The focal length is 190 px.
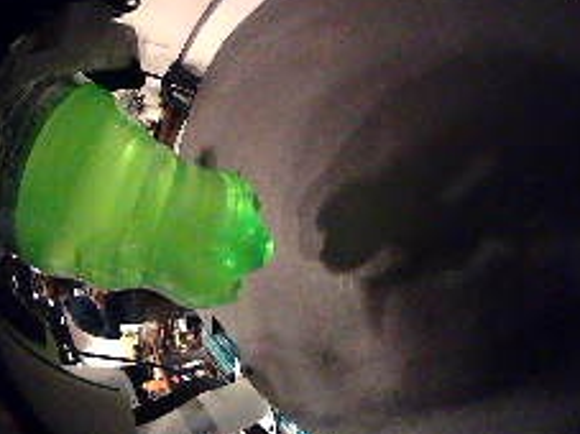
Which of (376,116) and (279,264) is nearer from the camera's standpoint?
(376,116)

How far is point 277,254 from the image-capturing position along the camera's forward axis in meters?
0.19

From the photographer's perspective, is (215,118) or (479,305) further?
(215,118)

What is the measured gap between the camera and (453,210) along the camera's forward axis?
8.7cm

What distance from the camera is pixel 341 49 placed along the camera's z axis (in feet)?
0.52

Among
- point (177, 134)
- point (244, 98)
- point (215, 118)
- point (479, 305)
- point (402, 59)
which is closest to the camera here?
point (479, 305)

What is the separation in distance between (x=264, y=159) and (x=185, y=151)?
0.50 meters

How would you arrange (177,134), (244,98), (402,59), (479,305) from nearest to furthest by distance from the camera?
1. (479,305)
2. (402,59)
3. (244,98)
4. (177,134)

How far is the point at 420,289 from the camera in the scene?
0.10 m

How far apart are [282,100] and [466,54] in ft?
0.65

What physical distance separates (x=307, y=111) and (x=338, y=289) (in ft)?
0.55

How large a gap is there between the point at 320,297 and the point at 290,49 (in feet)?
1.04

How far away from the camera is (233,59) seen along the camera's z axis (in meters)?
0.42

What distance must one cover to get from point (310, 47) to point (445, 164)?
22.5 cm

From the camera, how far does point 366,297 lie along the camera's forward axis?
0.396 feet

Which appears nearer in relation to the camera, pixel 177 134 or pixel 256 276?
pixel 256 276

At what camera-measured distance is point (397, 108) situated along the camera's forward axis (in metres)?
0.12

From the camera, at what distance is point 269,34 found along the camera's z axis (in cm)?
29.6

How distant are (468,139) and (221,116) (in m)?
0.42

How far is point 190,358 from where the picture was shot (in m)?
1.92

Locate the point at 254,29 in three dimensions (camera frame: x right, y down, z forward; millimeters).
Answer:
(-113, -492, 379)

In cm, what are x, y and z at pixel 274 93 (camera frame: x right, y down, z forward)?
(-2.4, -16.4, 23.3)

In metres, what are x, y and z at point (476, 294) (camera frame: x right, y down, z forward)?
(0.098, 0.045, 0.072)
